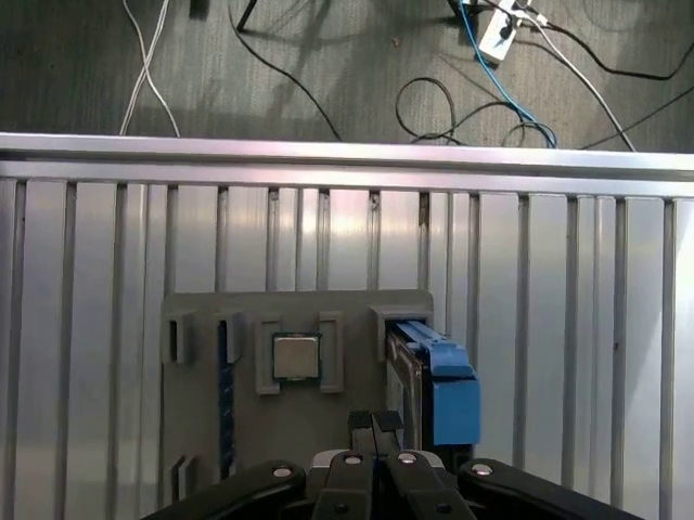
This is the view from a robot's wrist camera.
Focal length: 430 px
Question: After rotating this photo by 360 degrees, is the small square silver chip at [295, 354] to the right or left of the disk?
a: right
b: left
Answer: b

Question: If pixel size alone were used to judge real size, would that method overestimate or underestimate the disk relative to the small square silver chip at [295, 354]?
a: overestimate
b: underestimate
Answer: a

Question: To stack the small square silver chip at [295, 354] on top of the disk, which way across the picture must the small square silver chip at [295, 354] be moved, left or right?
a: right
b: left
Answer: a

